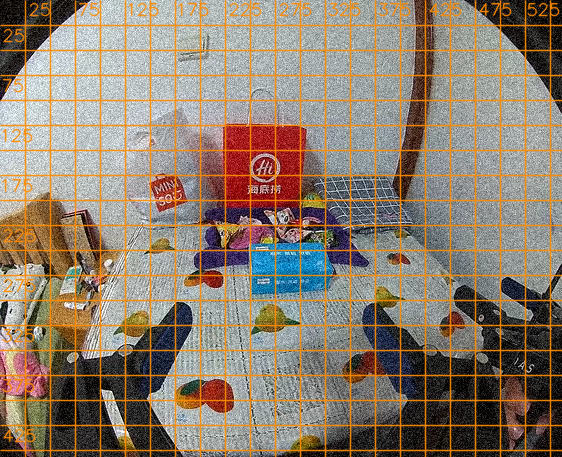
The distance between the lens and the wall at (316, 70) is 50.1 centimeters.
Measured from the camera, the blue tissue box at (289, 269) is 38.4 centimeters away.
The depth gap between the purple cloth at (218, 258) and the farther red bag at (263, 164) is 11.4 centimeters.
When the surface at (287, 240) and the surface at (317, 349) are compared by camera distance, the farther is the surface at (287, 240).
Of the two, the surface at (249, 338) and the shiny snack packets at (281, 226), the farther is the shiny snack packets at (281, 226).
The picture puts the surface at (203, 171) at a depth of 53.8 centimeters.
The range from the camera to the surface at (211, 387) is 24.4 centimeters.
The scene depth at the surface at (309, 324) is 35.0 centimeters.
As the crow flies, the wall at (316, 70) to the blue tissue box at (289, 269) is 59.8 centimeters.
